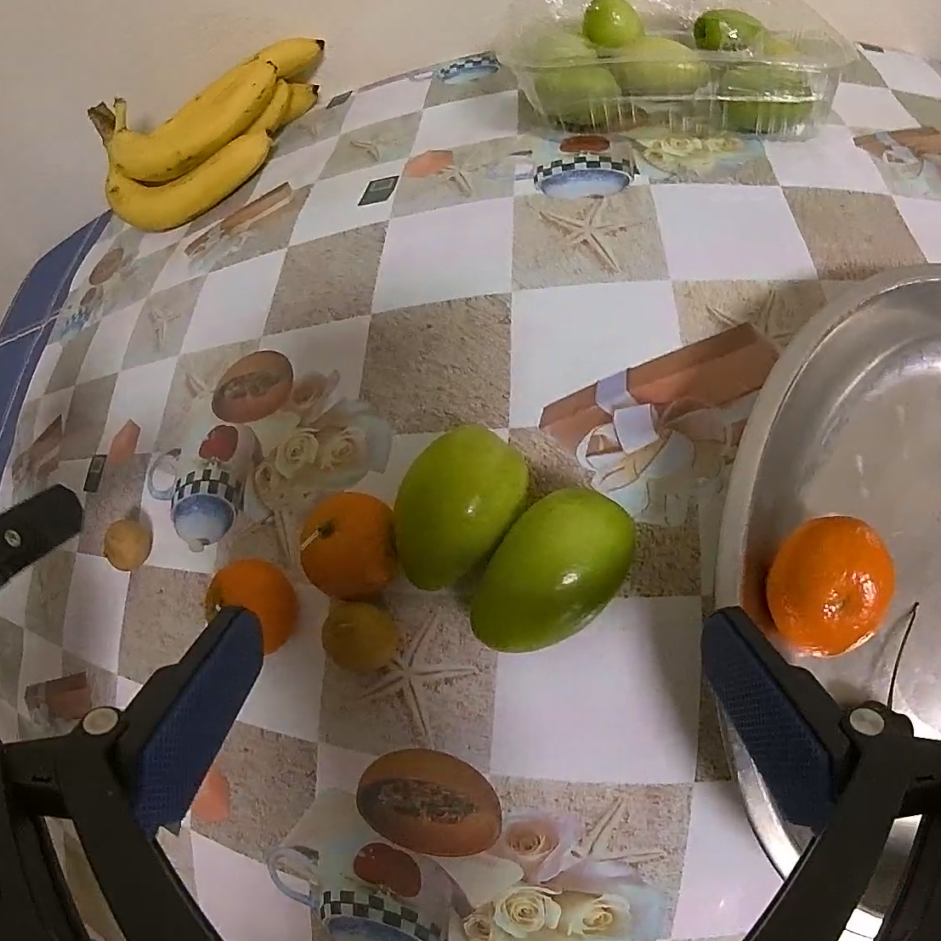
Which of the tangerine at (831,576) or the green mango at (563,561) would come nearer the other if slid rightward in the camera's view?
the green mango

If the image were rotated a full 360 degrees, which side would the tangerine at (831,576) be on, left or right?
right

